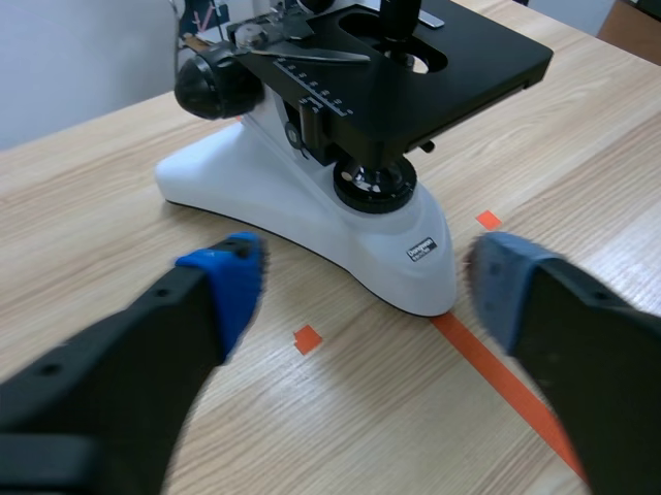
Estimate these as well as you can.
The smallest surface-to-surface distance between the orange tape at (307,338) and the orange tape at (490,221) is 19.5 cm.
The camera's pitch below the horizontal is 53°.
